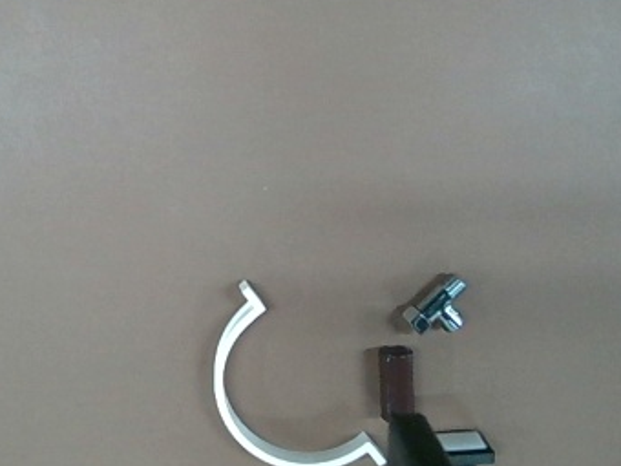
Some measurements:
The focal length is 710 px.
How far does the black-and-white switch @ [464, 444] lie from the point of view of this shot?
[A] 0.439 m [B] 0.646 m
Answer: [B]
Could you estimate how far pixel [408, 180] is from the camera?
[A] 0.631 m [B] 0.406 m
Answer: [A]
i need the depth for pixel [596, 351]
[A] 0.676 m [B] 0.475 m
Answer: [A]
